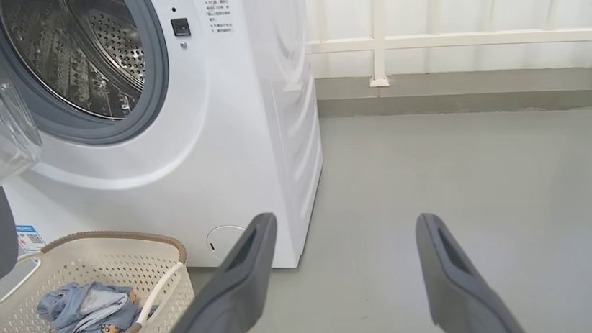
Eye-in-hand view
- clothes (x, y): 86,314
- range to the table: not in the image
